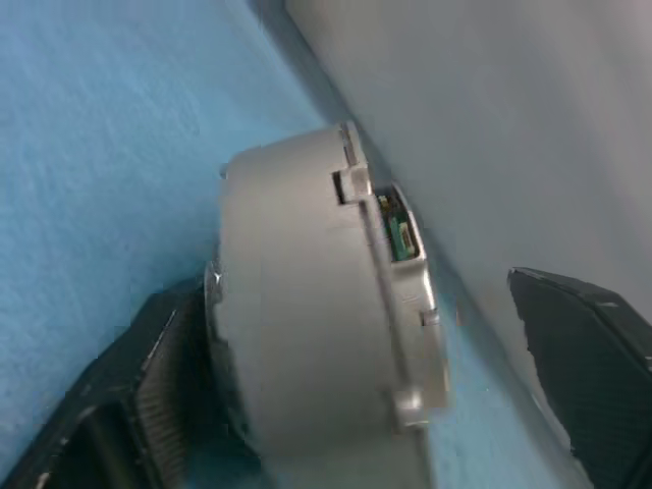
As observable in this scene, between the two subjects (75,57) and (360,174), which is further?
(75,57)

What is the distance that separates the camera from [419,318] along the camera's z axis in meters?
0.072

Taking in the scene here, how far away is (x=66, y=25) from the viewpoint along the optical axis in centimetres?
13.3

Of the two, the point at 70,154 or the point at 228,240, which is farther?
the point at 70,154

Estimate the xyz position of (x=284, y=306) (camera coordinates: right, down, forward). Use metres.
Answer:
(-0.007, 0.009, 0.069)

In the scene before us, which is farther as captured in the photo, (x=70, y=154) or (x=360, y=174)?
(x=70, y=154)

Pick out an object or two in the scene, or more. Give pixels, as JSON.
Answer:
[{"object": "green connector", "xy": [397, 237]}]

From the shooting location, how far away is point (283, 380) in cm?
6.7

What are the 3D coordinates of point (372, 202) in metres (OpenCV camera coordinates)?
(0.008, -0.009, 0.075)

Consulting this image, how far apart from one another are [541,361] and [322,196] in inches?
2.53

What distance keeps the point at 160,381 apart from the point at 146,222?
6.1cm

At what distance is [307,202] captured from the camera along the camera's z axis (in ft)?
0.252

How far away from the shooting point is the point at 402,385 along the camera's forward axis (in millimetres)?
68

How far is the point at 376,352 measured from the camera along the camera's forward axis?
0.220 ft

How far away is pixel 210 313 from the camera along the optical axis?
7.4 cm

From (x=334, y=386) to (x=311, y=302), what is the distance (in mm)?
14

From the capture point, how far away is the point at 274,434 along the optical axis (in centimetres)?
6.8

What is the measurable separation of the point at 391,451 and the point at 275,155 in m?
0.064
